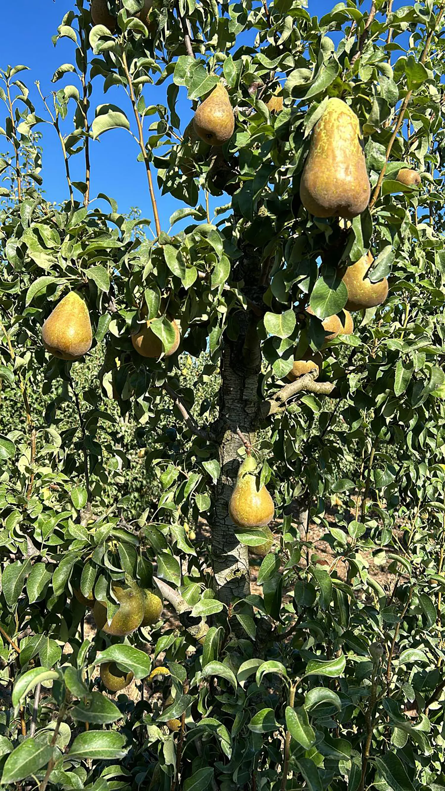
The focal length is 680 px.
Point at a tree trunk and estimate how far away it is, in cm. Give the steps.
Position in the image: (230, 459)
Edges: (226, 602), (242, 315)
Size in pixels = sqrt((242 - 226)^2 + (602 - 315)^2) = 287 px
Actual size ≈ 54.7 cm
Distance from the camera = focal length * actual size / size in pixels = 680 * 54.7 / 287 = 129.6 cm
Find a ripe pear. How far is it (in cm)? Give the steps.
Position in the image: (335, 166)
Edges: (333, 215), (338, 100)
Size in pixels = sqrt((338 - 333)^2 + (215 - 100)^2) = 115 px
Actual size ≈ 13.7 cm
Distance from the camera = focal length * actual size / size in pixels = 680 * 13.7 / 115 = 81.0 cm
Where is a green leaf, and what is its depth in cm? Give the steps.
Position in the image: (99, 746)
Edges: (71, 746), (128, 747)
Size in pixels = sqrt((128 - 71)^2 + (747 - 746)^2) = 57 px
Actual size ≈ 6.2 cm
Distance from the camera = focal length * actual size / size in pixels = 680 * 6.2 / 57 = 74.0 cm
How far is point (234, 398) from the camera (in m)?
1.279
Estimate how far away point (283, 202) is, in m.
0.945
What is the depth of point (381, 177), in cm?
85.4
